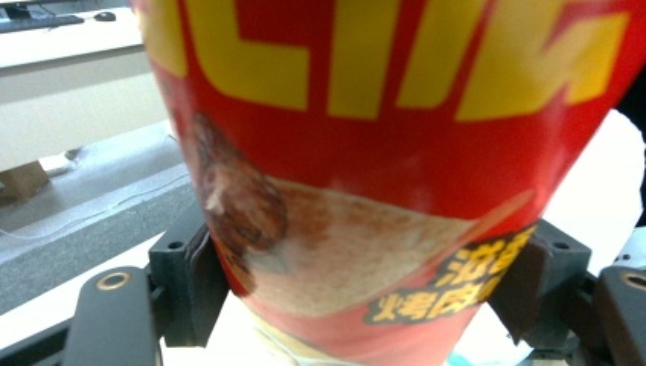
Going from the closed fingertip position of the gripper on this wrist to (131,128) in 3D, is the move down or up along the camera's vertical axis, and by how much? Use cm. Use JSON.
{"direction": "up", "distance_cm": 25.9}

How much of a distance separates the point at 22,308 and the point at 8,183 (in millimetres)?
1741

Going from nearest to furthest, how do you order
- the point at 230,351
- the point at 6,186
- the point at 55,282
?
the point at 230,351 → the point at 55,282 → the point at 6,186

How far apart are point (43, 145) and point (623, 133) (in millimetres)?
1742

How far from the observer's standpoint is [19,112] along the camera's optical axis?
4.059ft

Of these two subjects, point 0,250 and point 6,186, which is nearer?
point 0,250

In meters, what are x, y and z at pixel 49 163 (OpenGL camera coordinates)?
(-1.531, 0.109, -1.834)

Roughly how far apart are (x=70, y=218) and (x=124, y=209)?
0.233 metres

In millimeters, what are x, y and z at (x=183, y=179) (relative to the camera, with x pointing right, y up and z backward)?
(-764, 23, -1805)

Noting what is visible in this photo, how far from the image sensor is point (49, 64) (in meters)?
1.236

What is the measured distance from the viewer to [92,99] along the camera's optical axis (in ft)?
4.496

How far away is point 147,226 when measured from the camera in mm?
1494

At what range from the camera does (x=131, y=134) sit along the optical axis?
2181 millimetres

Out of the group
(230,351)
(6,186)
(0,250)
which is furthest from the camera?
(6,186)

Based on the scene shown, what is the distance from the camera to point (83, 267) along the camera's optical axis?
50.88 inches

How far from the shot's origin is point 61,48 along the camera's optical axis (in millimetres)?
1241

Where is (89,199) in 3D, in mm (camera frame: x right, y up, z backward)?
(-1186, -79, -1662)

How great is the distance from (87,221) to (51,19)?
0.881 meters

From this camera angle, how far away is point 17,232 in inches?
57.63

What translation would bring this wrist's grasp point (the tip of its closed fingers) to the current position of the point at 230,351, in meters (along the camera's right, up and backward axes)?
(-0.106, -0.169, -0.231)

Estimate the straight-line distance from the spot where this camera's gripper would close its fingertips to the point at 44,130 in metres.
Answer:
1.655

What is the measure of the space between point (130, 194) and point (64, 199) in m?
0.320

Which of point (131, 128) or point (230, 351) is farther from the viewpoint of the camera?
point (131, 128)

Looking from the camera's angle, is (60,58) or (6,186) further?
(6,186)

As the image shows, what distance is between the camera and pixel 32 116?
1270 mm

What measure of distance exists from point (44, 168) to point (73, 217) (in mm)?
506
